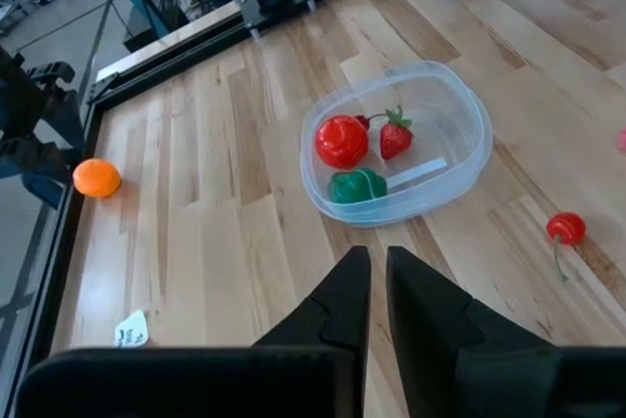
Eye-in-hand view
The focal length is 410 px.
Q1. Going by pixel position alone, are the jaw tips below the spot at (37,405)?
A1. No.

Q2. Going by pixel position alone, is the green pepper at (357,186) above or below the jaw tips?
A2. The green pepper at (357,186) appears above the jaw tips in the image.

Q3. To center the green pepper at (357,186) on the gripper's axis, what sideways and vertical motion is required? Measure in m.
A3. Shift 0.002 m left and 0.058 m down.

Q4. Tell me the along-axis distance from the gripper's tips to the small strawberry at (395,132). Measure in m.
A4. Looks like 0.296 m.

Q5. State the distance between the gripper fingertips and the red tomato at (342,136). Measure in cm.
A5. Looks like 29.8 cm.

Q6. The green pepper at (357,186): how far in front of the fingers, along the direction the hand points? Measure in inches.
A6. Approx. 9.5 in.

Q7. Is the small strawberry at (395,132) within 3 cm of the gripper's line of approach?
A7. No.

